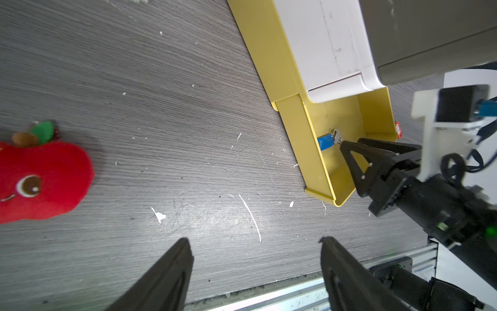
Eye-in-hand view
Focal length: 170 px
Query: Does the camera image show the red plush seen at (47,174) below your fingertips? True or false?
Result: false
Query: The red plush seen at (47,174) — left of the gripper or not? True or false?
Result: true
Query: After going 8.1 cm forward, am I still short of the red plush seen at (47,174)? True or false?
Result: false
